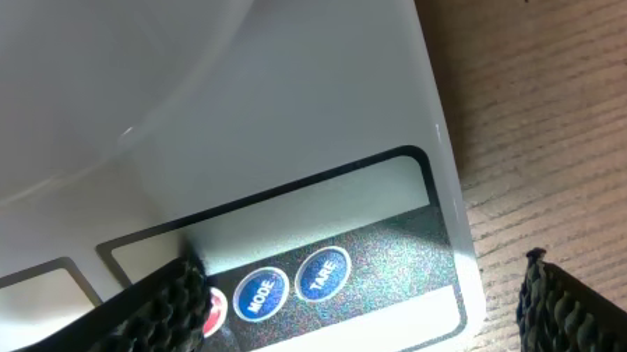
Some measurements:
How far are the gripper fingertips from the blue MODE button seen at (260, 294)? A rough figure will do. Tell me briefly.

About 1 inch from the blue MODE button seen at (260, 294).

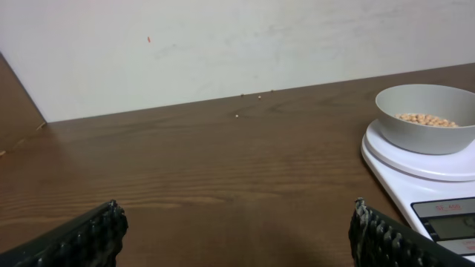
How far are the gripper fingertips from the white scale seen at (438, 178)? A rough figure will do. Tell me briefly.

About 11 inches from the white scale seen at (438, 178).

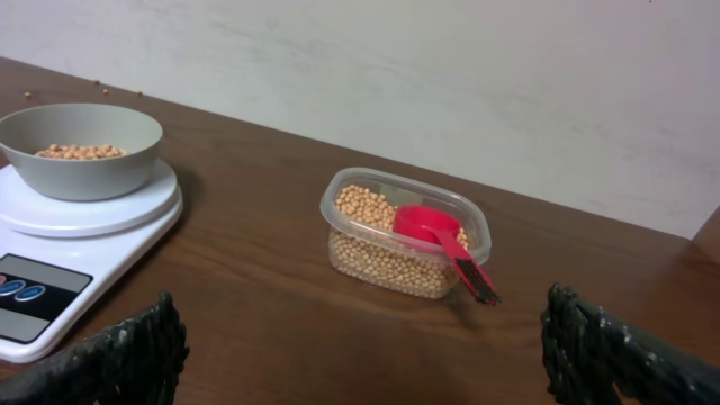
How far are the gripper fingertips from the bowl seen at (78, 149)? A rough figure will do. Tell me briefly.

About 15 inches from the bowl.

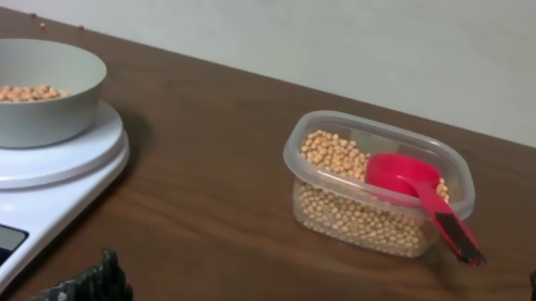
How far are the gripper fingertips from the red scoop seen at (423, 193)? A rough figure will do. Tell me briefly.

About 9 inches from the red scoop seen at (423, 193).

